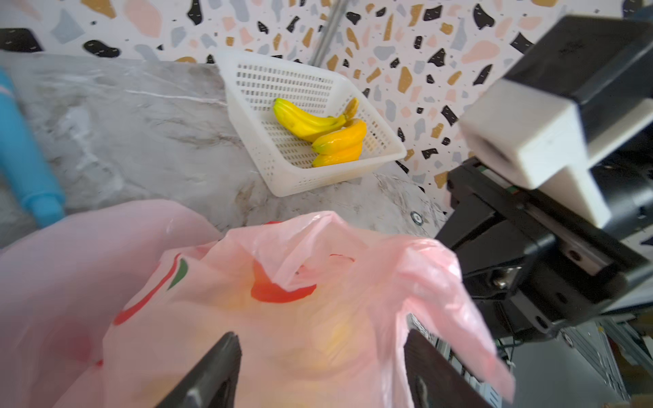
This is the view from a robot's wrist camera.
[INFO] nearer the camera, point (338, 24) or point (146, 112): Point (146, 112)
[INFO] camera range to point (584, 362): 63.0 cm
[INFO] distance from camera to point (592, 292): 11.8 cm
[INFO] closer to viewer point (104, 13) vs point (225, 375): Point (225, 375)
